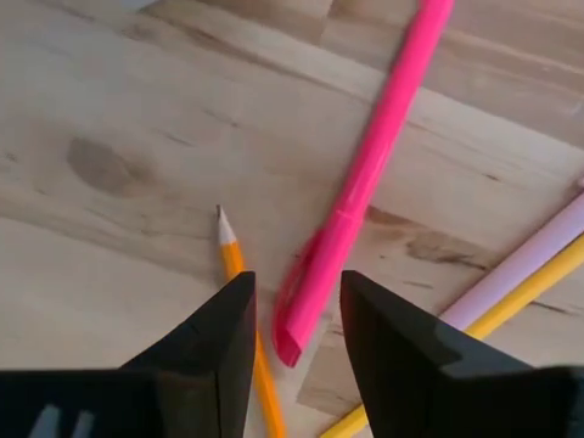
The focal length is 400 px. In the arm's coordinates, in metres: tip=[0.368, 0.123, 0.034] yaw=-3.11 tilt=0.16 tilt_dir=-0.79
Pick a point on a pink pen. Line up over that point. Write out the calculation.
Pink pen: pixel (315, 271)
Going straight down, the gripper lands at: (304, 242)
Gap right in the image ≈ 0.005 m
Gap up in the image ≈ -0.011 m
Image right, in the arm's axes = (cos(yaw), sin(yaw)) = (cos(-3.11), sin(-3.11)) = (-1.000, -0.032)
Image up, in the arm's axes = (-sin(yaw), cos(yaw)) = (0.032, -1.000)
Move = gap right × image right + gap up × image up = 0.005 × (-1.000, -0.032) + (-0.011) × (0.032, -1.000) = (-0.005, 0.011) m
Goal = tip + move = (0.368, 0.123) + (-0.005, 0.011) = (0.363, 0.134) m
Length of the move = √((-0.005)² + 0.011²) = 0.012 m
Lined up to begin with (within 0.02 m)? 0.012 < 0.02, so yes
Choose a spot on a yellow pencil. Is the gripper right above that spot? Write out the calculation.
Yellow pencil: pixel (229, 243)
Going straight down, the gripper lands at: (304, 242)
Gap right in the image ≈ -0.028 m
Gap up in the image ≈ -0.001 m
Image right, in the arm's axes = (cos(yaw), sin(yaw)) = (cos(-3.11), sin(-3.11)) = (-1.000, -0.032)
Image up, in the arm's axes = (-sin(yaw), cos(yaw)) = (0.032, -1.000)
Move = gap right × image right + gap up × image up = -0.028 × (-1.000, -0.032) + (-0.001) × (0.032, -1.000) = (0.028, 0.002) m
Goal = tip + move = (0.368, 0.123) + (0.028, 0.002) = (0.396, 0.125) m
Length of the move = √(0.028² + 0.002²) = 0.028 m
Lined up (within 0.02 m)? 0.028 ≥ 0.02, so no
